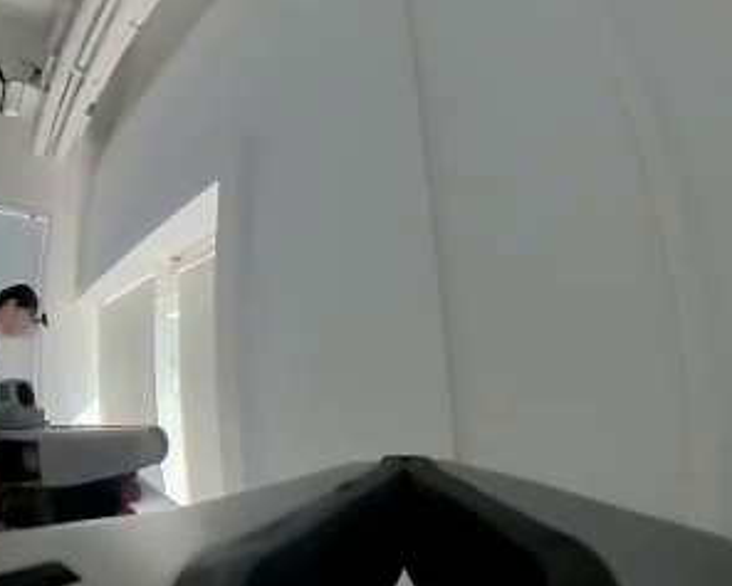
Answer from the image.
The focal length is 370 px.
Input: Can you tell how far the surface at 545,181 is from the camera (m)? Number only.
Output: 0.414
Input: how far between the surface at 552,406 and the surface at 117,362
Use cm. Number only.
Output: 266.5
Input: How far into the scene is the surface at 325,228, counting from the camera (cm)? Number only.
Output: 66.3
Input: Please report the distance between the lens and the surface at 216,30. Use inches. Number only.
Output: 48.8
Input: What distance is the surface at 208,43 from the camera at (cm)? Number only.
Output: 126.0
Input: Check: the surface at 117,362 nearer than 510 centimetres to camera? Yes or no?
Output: yes
